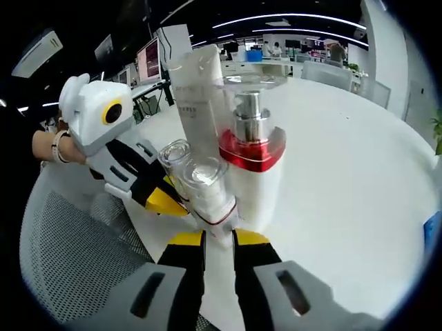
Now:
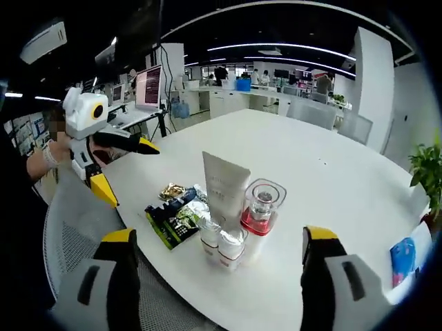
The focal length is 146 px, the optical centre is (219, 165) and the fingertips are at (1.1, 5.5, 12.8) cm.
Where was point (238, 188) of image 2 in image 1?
[209, 84]
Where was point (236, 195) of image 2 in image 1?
[208, 97]
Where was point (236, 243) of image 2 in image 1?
[206, 183]
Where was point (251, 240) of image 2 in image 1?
[243, 187]
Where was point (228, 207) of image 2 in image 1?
[202, 126]
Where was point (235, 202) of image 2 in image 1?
[208, 111]
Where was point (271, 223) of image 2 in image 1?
[273, 148]
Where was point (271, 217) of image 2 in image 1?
[273, 138]
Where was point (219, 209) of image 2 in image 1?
[194, 137]
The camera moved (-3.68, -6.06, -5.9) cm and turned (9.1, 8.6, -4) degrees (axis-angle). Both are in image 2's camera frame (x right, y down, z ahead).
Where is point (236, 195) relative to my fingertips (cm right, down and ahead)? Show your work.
Match in image 1: (208, 97)
Lens distortion: small
With the camera's turn undone = (208, 97) rotated by (-9.1, -8.6, 4) degrees = (191, 121)
Disparity in y = 121 - 195 = -74 px
Pixels from centre = 121 - 165 = -44 px
Depth = (focal length * move down - pixels from centre * move ahead) / disparity = (146 * (-6.06) - (-44) * (-5.9)) / (-74) = (-884.76 - 259.6) / (-74) = -1144.36 / (-74) = 15.5 cm
Right of the camera = (x - centre x) * depth / focal length = (236 - 219) * 15.5 / 146 = 1.8 cm
Down from the camera = (y - centre y) * depth / focal length = (195 - 165) * 15.5 / 146 = 3.2 cm
From the fingertips = (right, down, depth) - fingertips = (1.8, 3.2, 15.5) - (1.1, 5.5, 12.8) = (0.7, -2.3, 2.7) cm
Between the fingers? no
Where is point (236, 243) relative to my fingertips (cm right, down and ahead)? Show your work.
Match in image 1: (206, 183)
Lens distortion: noticeable, but triangulation still works here
With the camera's turn undone = (206, 183) rotated by (-9.1, -8.6, 4) degrees = (180, 206)
Disparity in x = 180 - 236 = -56 px
Pixels from centre = 180 - 219 = -39 px
Depth = (focal length * move right - pixels from centre * move ahead) / disparity = (146 * (-3.68) - (-39) * (-5.9)) / (-56) = (-537.28 - 230.1) / (-56) = -767.38 / (-56) = 13.7 cm
Right of the camera ~ 1.8 cm
Down from the camera ~ 8.3 cm
From the fingertips = (right, down, depth) - fingertips = (1.8, 8.3, 13.7) - (1.1, 5.5, 12.8) = (0.7, 2.8, 0.9) cm
Between the fingers? no
